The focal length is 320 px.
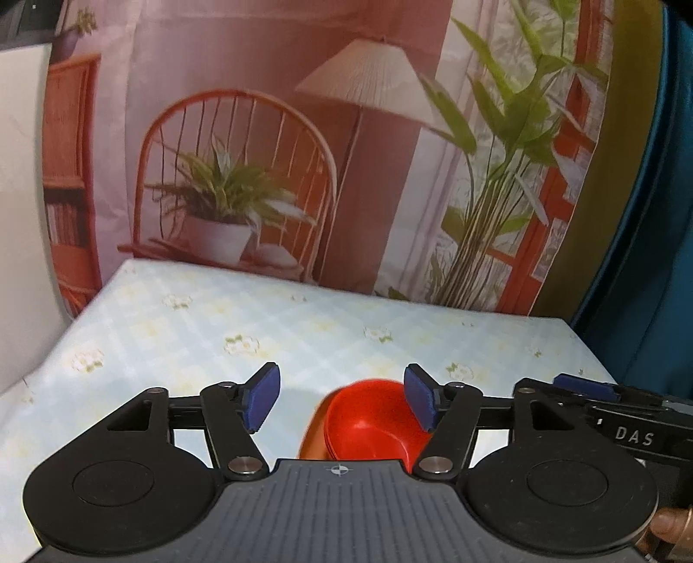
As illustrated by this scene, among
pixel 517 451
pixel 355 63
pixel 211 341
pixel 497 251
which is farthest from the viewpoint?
pixel 497 251

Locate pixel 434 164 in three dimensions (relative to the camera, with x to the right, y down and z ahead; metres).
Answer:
(0.172, -0.232, 0.540)

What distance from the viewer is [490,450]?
0.321 metres

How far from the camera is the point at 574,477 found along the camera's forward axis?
0.147 feet

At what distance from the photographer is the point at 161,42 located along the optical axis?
0.399 meters

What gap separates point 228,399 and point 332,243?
0.551m

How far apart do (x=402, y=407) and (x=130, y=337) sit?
1.136ft

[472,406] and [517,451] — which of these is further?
[472,406]

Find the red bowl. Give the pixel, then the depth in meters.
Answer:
(372, 427), 0.296 meters

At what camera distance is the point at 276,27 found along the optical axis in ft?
1.339

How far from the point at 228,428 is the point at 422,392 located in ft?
0.216

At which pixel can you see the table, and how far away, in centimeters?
(260, 329), 44.3 centimeters

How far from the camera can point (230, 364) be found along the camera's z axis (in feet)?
1.221

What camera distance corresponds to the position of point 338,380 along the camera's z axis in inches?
15.39

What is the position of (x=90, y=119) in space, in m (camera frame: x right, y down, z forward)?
(-0.526, -0.363, 0.455)

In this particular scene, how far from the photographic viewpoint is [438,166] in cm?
54.1

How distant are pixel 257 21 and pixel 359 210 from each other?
41.0 cm

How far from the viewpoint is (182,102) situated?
1.537 feet
